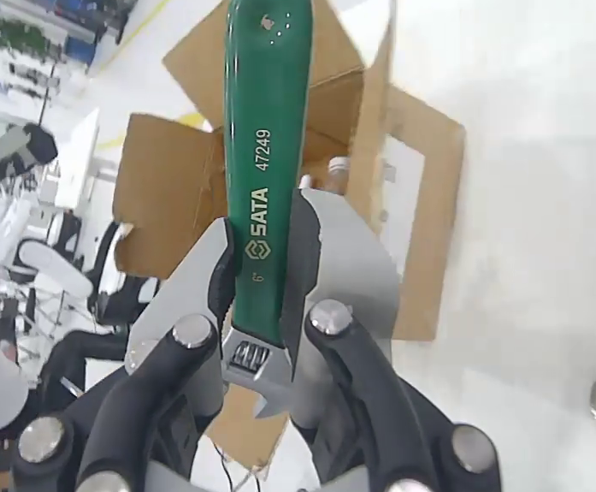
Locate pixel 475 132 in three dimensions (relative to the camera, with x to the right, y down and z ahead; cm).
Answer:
(18.9, -12.3, 45.2)

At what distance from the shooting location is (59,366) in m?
1.969

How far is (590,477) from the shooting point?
32.3 centimetres

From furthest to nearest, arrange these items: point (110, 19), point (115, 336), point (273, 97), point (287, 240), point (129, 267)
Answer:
point (110, 19), point (115, 336), point (129, 267), point (287, 240), point (273, 97)

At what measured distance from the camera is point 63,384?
1.935 m

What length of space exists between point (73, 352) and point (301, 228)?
235.2 centimetres

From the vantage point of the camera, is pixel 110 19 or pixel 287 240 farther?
pixel 110 19

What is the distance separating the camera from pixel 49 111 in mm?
5997

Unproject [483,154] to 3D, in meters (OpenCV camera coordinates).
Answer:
(0.192, -0.096, 0.441)

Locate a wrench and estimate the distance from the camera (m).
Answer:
(264, 131), 0.105 m

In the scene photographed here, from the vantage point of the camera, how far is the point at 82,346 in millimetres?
2113

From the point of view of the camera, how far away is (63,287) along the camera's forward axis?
7.978 ft

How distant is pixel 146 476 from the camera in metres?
0.063

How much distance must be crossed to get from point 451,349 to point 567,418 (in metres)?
0.117

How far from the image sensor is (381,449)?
6.8 cm

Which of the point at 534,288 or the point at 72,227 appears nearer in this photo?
the point at 534,288

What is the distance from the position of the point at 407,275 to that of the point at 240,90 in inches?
13.55

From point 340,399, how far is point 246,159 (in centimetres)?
6.3
